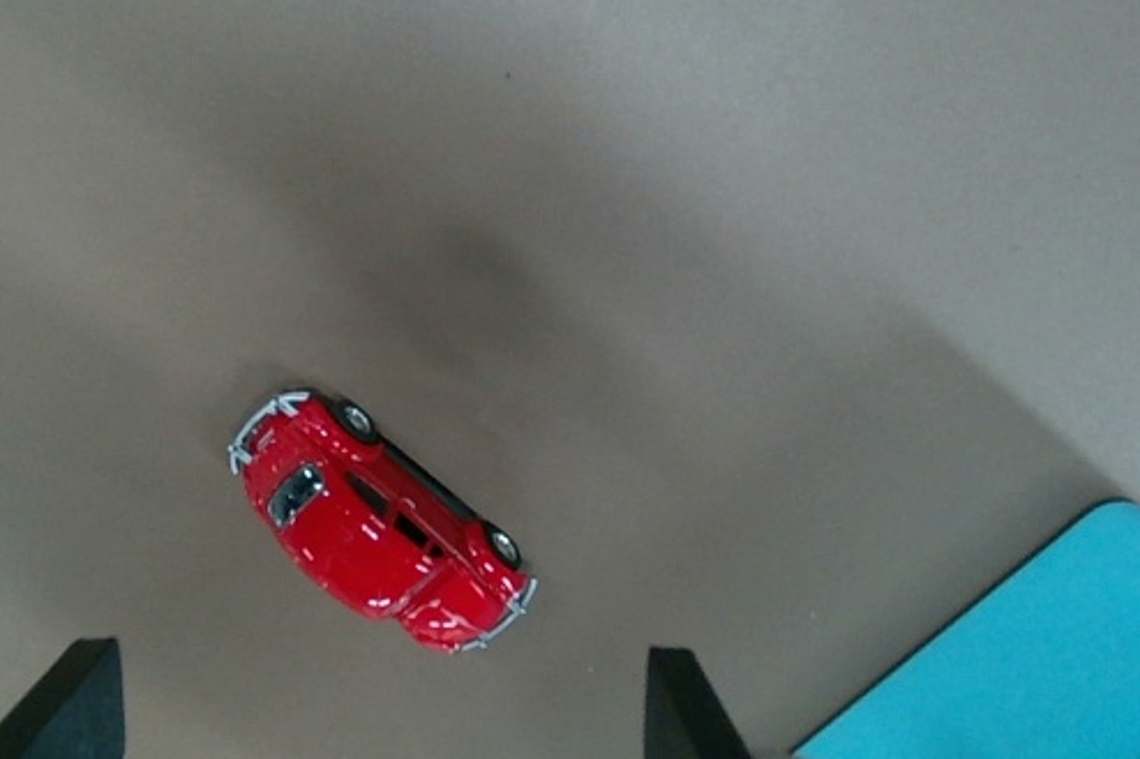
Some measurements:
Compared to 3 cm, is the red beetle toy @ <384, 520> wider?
yes
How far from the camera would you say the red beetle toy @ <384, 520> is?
about 28.4 cm
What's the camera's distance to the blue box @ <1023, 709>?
about 27.5 cm
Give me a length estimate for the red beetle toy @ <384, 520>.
about 11.2 cm
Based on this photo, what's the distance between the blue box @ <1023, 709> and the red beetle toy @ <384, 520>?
about 20.8 cm
